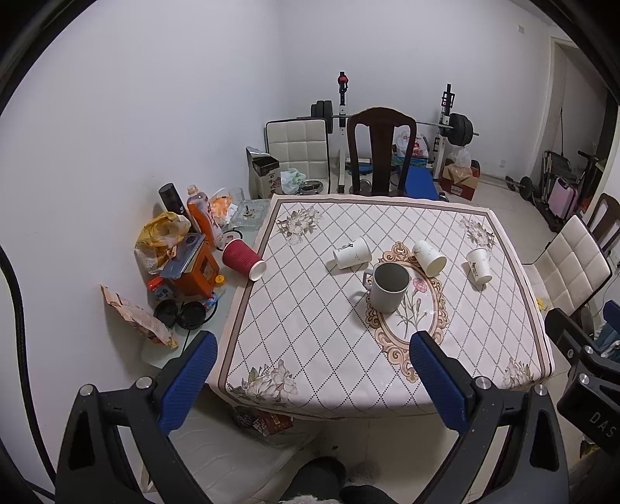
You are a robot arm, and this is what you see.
* **distance from camera to the surface at x=276, y=64 (inches):** 54
* **depth at the surface at x=189, y=235 (inches):** 24
* **real distance the surface at x=226, y=318 to the surface at x=332, y=419 (inches):** 15
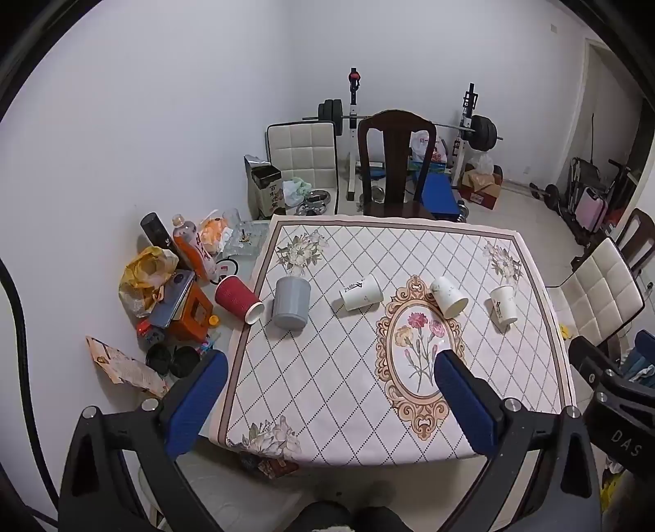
* **distance from camera to the surface at x=415, y=282 (inches):** 25
* **depth at the surface at x=305, y=300 (inches):** 22
* **real distance the surface at x=390, y=327 to the surface at x=512, y=410 (inches):** 20
